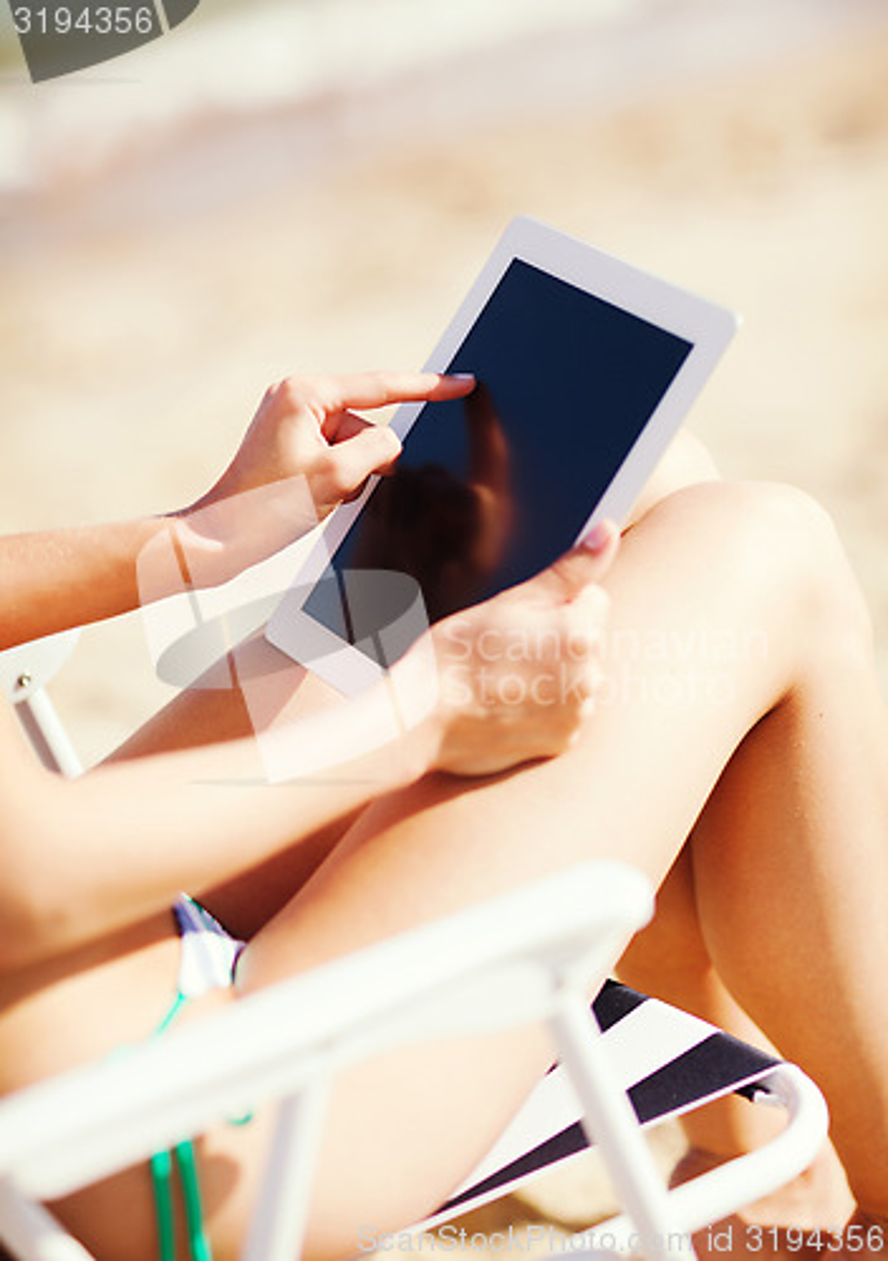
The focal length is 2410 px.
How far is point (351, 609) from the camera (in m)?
1.129
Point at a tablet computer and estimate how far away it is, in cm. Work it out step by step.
Location: (505, 447)
Edges: (309, 664), (662, 281)
Apparent span = √((662 - 309)² + (664 - 281)²) = 521 px
True span ≈ 23.5 cm
Depth = focal length × true span / apparent span = 2410 × 23.5 / 521 = 108.7 cm
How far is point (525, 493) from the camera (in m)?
1.065
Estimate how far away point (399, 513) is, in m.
1.120
